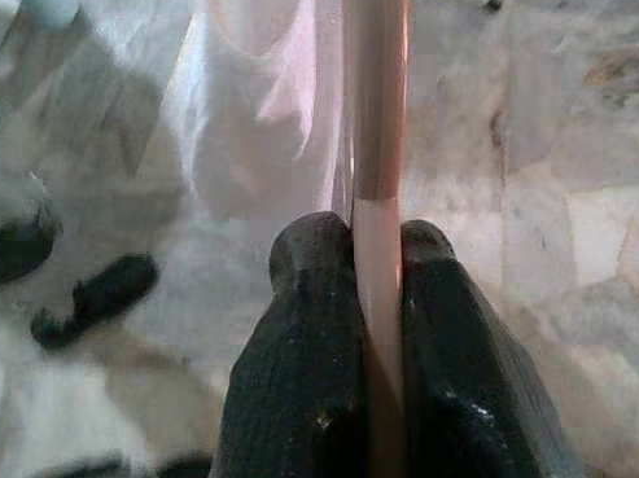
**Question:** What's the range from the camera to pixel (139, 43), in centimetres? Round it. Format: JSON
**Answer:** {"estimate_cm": 99}

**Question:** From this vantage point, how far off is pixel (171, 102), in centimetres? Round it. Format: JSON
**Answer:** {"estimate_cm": 95}

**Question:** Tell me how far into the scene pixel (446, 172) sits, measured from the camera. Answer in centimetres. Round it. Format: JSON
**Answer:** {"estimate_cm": 92}

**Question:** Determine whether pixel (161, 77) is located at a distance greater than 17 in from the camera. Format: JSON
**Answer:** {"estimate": true}

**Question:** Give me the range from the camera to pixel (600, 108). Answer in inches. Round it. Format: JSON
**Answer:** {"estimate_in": 39}

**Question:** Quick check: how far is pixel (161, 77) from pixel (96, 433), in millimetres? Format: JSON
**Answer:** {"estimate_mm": 601}

